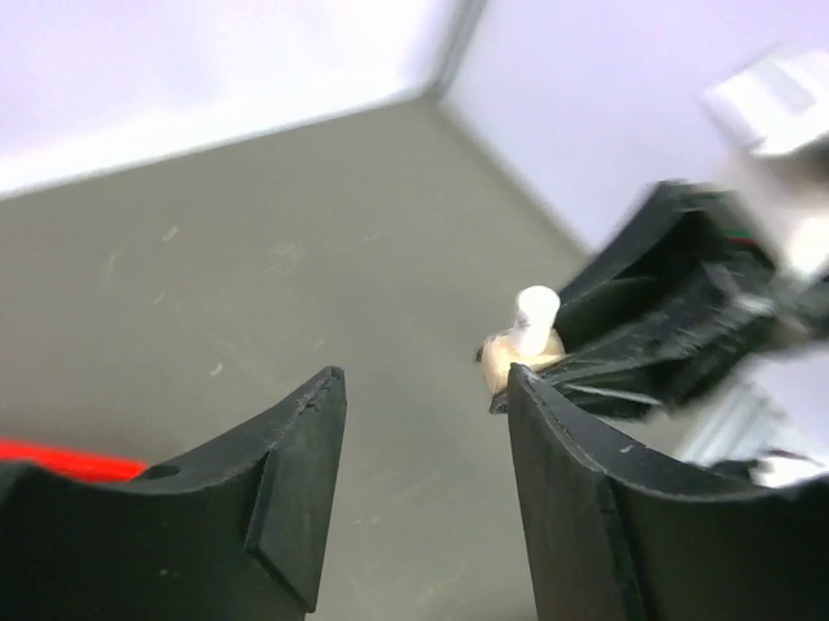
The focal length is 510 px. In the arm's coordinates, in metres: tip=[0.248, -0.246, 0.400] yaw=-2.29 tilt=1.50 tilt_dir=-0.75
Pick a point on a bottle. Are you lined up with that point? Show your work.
Bottle: pixel (531, 343)
Going straight down, the gripper lands at: (293, 571)
Offset right in the image ≈ 0.059 m
Offset up in the image ≈ 0.044 m
Image right, in the arm's axes = (cos(yaw), sin(yaw)) = (cos(-2.29), sin(-2.29)) = (-0.659, -0.752)
Image up, in the arm's axes = (-sin(yaw), cos(yaw)) = (0.752, -0.659)
Move = offset right × image right + offset up × image up = 0.059 × (-0.659, -0.752) + 0.044 × (0.752, -0.659) = (-0.006, -0.073) m
Target = tip + move = (0.248, -0.246) + (-0.006, -0.073) = (0.242, -0.319) m
Distance to move = √((-0.006)² + (-0.073)²) = 0.073 m
Lined up (within 0.02 m)? 0.073 ≥ 0.02, so no
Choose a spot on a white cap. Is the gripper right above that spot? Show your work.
White cap: pixel (536, 303)
Going straight down, the gripper lands at: (293, 571)
Offset right in the image ≈ 0.051 m
Offset up in the image ≈ 0.048 m
Image right, in the arm's axes = (cos(yaw), sin(yaw)) = (cos(-2.29), sin(-2.29)) = (-0.659, -0.752)
Image up, in the arm's axes = (-sin(yaw), cos(yaw)) = (0.752, -0.659)
Move = offset right × image right + offset up × image up = 0.051 × (-0.659, -0.752) + 0.048 × (0.752, -0.659) = (0.002, -0.070) m
Target = tip + move = (0.248, -0.246) + (0.002, -0.070) = (0.250, -0.316) m
Distance to move = √(0.002² + (-0.070)²) = 0.070 m
Lined up (within 0.02 m)? 0.070 ≥ 0.02, so no
